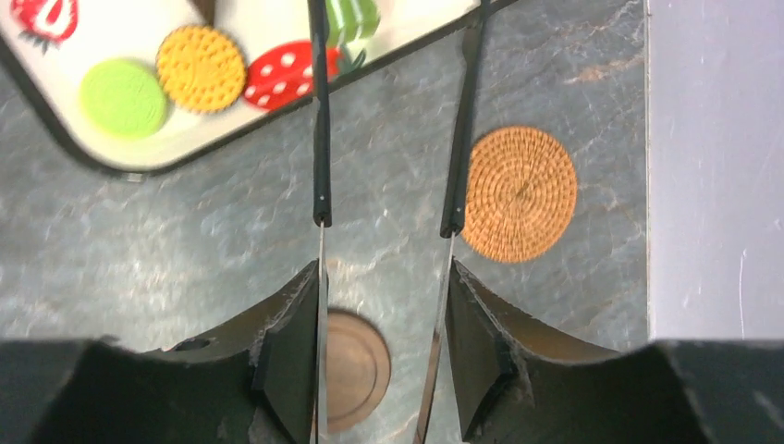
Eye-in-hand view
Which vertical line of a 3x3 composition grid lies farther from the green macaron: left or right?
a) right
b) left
a) right
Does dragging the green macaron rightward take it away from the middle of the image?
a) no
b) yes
a) no
